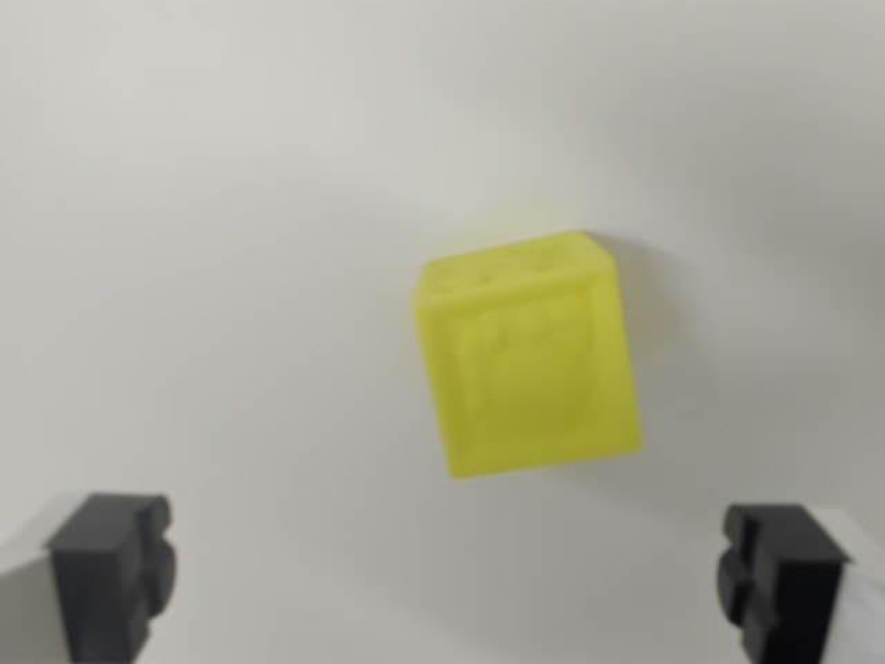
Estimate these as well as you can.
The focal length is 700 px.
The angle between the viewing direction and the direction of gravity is 16°.
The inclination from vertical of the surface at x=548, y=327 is 87°.
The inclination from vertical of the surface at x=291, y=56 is 90°.
